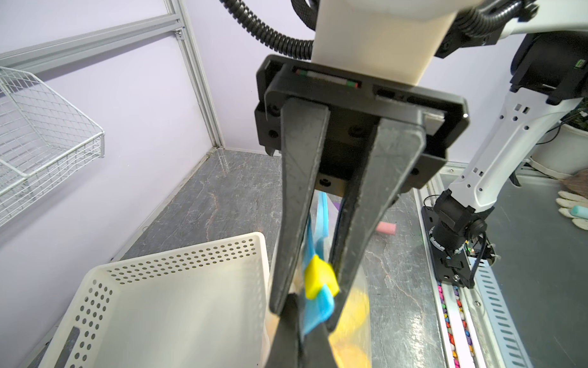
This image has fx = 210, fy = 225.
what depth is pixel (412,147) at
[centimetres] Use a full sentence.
Relative to the camera, pixel (412,147) sits at a depth of 8.2 centimetres.
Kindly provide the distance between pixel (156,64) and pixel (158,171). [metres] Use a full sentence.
Measured in 3D, the distance from pixel (156,64) to pixel (158,171) is 0.283 metres.
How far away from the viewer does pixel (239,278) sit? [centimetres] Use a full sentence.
Seen from the camera, pixel (239,278) lies at a depth of 46.9 centimetres.
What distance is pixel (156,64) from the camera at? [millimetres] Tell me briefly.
Pixel (156,64) sits 604 millimetres from the camera.
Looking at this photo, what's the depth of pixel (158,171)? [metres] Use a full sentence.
In this image, the depth of pixel (158,171) is roughly 0.651 metres.
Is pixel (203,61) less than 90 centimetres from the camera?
Yes.
